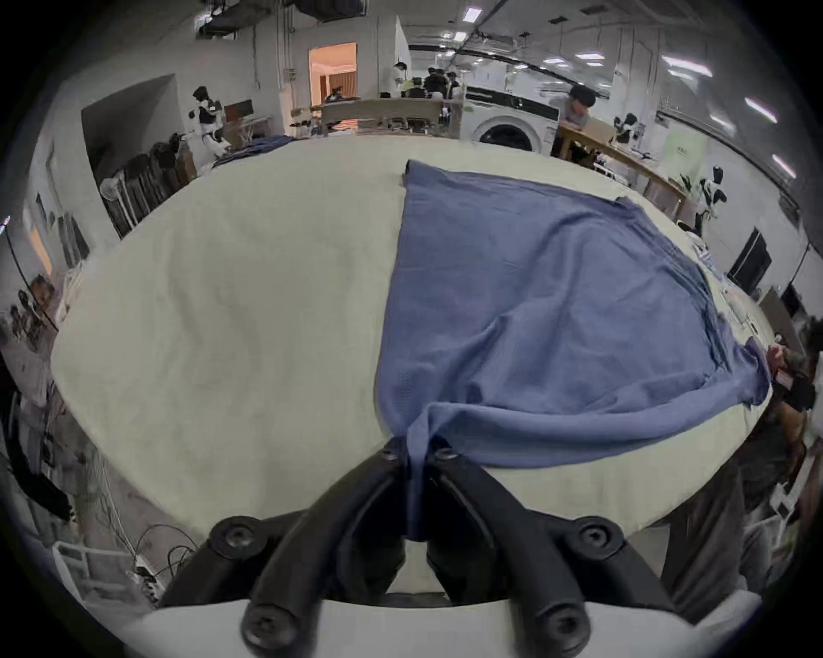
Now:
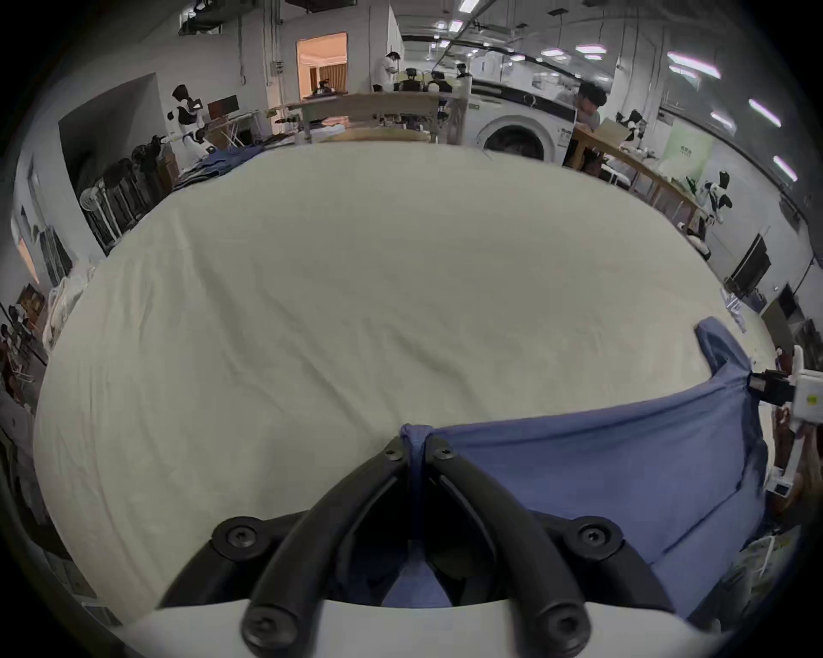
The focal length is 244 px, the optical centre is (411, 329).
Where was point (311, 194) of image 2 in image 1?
[343, 158]
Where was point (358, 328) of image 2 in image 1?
[378, 195]
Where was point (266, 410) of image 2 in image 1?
[324, 217]
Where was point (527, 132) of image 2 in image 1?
[516, 130]
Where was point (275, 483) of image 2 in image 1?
[324, 236]
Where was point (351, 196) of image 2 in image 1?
[371, 159]
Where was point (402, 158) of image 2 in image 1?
[406, 144]
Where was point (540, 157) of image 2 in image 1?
[529, 153]
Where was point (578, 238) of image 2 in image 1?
[530, 182]
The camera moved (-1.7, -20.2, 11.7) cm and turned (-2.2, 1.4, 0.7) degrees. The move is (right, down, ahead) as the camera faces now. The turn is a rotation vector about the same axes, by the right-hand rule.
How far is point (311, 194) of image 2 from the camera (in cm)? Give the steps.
Match in image 1: (343, 158)
Lens distortion: too large to triangulate
Estimated depth ≈ 33.5 cm
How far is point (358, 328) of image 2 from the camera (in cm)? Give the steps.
Match in image 1: (378, 195)
Lens distortion: too large to triangulate
Estimated depth ≈ 18.8 cm
